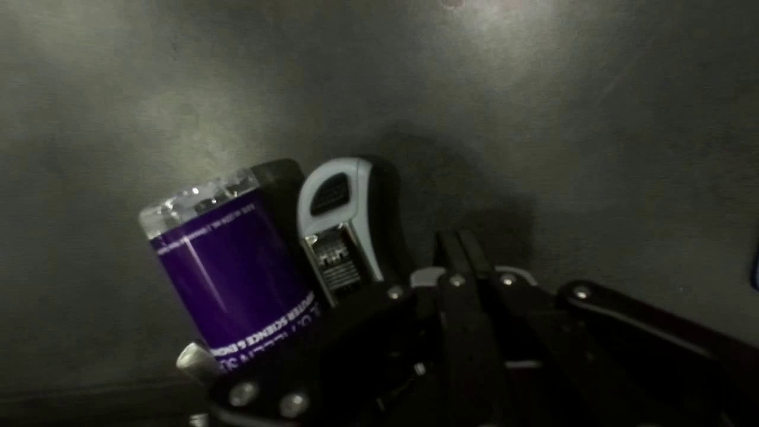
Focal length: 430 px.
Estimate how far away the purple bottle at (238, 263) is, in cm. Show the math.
True size: about 4.3 cm
Edge pixels: (179, 294), (283, 240)
Size in the image = sqrt((283 - 179)^2 + (294 - 240)^2) = 117 px
Depth = focal length * true size / size in the image = 430 * 4.3 / 117 = 15.8 cm
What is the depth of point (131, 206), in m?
0.21
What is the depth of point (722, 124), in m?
0.18
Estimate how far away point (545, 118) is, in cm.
18.6
